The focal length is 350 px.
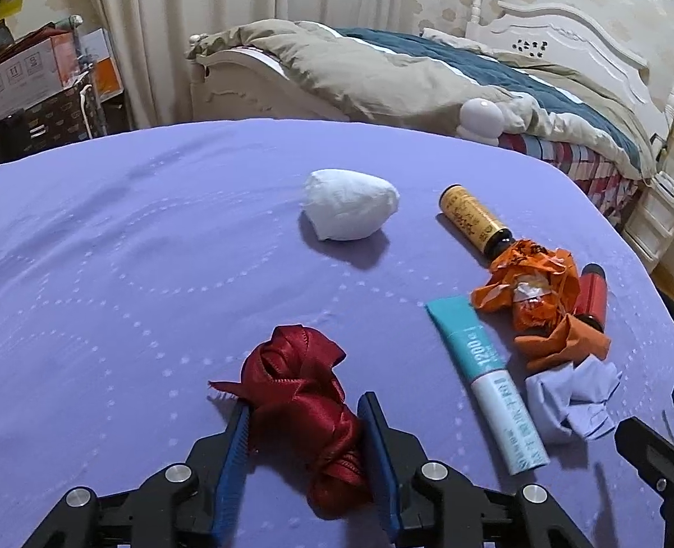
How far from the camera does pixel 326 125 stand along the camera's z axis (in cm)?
34.5

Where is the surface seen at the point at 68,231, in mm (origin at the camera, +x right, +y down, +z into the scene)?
(-186, -37, 187)

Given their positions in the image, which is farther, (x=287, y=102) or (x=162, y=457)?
(x=287, y=102)

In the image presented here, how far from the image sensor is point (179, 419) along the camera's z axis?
0.367ft

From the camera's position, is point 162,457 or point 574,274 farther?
point 574,274

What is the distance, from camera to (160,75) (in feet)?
4.607

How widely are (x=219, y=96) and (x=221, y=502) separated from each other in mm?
1458

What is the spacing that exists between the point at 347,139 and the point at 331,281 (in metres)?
0.195

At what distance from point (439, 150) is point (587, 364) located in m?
0.257

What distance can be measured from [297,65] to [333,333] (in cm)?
63.4

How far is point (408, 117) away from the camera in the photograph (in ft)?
1.418

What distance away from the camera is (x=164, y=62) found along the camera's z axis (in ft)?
4.505

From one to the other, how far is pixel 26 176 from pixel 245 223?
0.313m

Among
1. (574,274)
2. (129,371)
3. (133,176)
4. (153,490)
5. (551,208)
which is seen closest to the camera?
(153,490)

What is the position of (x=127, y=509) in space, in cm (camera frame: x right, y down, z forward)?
(-4.8, 5.3, 5.4)

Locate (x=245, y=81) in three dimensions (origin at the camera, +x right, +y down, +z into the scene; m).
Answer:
(-0.262, -0.606, 0.920)

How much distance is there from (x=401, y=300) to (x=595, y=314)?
0.111 meters

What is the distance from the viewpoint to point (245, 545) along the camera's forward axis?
0.082 m

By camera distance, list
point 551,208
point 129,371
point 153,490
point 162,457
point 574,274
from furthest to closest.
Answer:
point 551,208, point 574,274, point 129,371, point 162,457, point 153,490

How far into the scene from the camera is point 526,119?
452mm

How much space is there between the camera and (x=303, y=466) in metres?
0.106

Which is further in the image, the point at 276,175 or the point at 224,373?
the point at 276,175

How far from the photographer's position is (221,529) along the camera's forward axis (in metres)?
0.056
